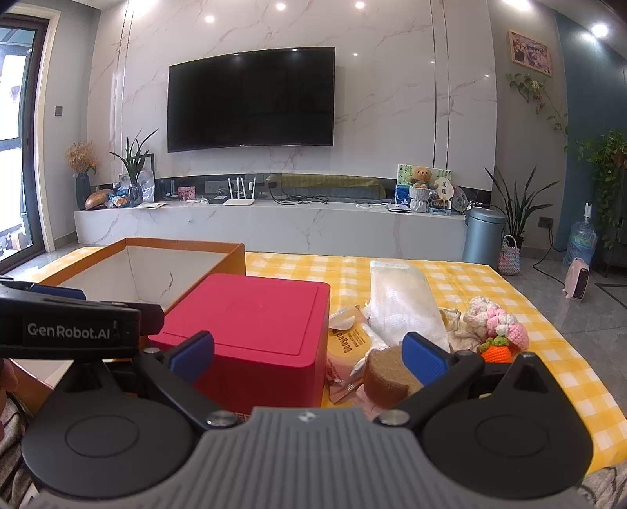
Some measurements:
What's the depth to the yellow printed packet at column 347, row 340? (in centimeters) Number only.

30.4

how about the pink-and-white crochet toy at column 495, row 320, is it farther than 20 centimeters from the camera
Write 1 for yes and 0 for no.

1

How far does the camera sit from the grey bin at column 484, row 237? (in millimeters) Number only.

1454

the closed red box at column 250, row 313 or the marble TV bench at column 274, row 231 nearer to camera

closed red box

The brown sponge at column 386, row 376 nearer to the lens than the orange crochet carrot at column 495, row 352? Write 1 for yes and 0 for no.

1

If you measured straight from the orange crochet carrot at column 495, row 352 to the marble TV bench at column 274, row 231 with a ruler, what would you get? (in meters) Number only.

1.623

